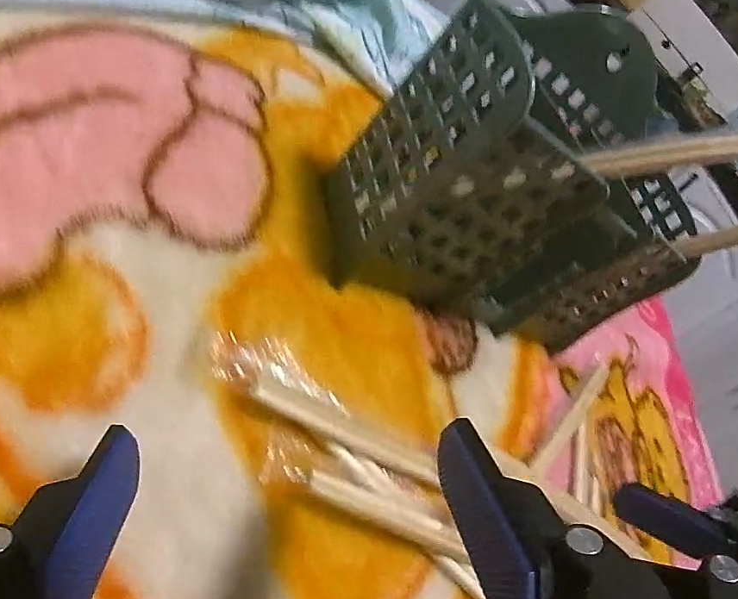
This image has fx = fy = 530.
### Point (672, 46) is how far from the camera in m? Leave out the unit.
1.530

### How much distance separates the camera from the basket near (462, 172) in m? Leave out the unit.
0.186

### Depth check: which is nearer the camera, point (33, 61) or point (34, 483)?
point (34, 483)

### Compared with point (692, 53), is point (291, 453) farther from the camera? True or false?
false

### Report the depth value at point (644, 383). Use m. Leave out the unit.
0.423

